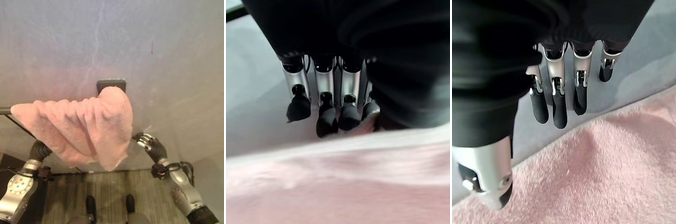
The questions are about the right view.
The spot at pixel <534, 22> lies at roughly 5.5 centimetres from the camera.
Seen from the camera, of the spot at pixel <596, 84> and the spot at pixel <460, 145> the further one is the spot at pixel <596, 84>.
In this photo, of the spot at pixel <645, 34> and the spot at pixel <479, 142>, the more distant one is the spot at pixel <645, 34>.
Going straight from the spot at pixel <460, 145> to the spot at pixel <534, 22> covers 5.8 centimetres.
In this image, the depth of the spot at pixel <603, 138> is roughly 17.0 centimetres.
